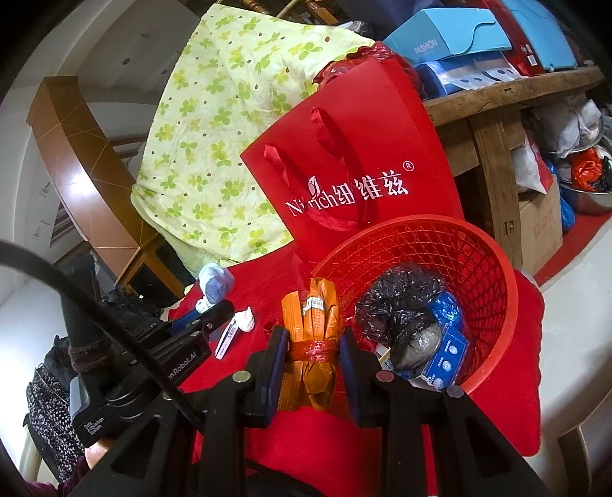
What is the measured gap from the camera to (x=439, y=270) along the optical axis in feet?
0.92

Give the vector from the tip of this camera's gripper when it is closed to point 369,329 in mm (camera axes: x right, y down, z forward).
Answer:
(59, 24, 97)

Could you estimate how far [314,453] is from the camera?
0.821 feet

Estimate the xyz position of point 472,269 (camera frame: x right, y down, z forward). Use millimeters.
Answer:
(185, 0, 221)

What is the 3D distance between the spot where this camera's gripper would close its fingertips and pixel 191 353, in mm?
81

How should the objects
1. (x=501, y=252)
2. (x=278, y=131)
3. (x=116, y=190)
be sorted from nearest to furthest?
(x=501, y=252) < (x=278, y=131) < (x=116, y=190)

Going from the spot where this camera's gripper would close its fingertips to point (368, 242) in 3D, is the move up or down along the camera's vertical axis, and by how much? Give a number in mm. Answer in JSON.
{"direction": "up", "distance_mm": 72}

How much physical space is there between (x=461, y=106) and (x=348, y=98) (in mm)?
228

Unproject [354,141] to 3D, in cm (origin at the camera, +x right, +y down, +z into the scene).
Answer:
(5.6, -16.0, 26.1)

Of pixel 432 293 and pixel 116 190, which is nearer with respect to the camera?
pixel 432 293

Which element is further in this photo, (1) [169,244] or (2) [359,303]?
(1) [169,244]

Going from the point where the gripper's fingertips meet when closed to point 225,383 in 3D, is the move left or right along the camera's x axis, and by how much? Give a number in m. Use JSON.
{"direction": "left", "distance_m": 0.031}

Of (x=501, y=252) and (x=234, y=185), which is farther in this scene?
(x=234, y=185)

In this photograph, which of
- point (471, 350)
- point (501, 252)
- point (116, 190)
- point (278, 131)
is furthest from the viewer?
point (116, 190)

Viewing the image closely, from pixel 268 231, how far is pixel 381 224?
80.4 centimetres

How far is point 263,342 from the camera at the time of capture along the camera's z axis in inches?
19.70

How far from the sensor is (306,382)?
0.323 feet

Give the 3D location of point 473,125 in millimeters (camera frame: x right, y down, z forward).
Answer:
(306, -268, 297)

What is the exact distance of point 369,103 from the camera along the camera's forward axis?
0.21m

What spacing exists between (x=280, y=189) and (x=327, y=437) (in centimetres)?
42.5

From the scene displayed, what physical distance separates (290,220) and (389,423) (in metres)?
0.46

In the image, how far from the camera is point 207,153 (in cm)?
101.3

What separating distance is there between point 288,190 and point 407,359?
34.6 cm

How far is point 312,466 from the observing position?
24.2 centimetres

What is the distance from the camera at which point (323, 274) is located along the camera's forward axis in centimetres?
30.5

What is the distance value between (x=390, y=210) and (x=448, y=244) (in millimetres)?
101

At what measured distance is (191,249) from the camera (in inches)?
49.09
